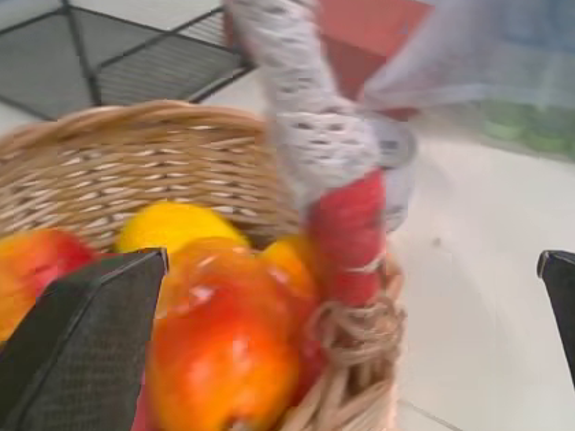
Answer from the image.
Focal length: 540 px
straight-line distance the surface at column 407, row 93 to the surface at column 56, row 159 - 10.9 inches
deeper object, the surface at column 56, row 159 vs the surface at column 178, row 426 - The surface at column 56, row 159
the surface at column 117, row 174 depth value - 10.9 inches
the surface at column 407, row 93 depth (from camera) - 17.0 inches
the surface at column 271, row 387 depth (from camera) - 6.9 inches
estimated depth of the surface at column 336, row 107 - 4.5 inches
